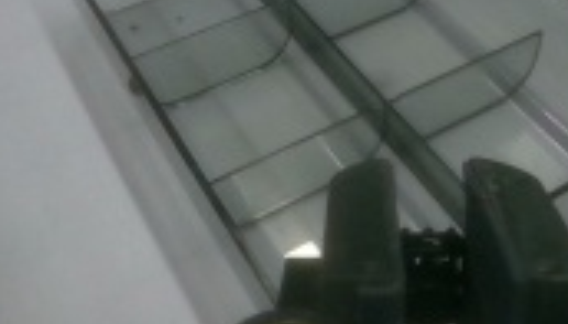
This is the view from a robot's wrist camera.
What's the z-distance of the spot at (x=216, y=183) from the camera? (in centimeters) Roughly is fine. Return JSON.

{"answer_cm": 21}

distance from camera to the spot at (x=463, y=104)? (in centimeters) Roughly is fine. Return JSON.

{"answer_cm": 23}

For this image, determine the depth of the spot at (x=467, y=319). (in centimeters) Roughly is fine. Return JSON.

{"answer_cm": 9}

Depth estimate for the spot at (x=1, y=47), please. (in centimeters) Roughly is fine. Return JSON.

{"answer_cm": 28}

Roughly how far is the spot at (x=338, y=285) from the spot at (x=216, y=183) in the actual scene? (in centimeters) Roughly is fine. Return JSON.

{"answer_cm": 14}

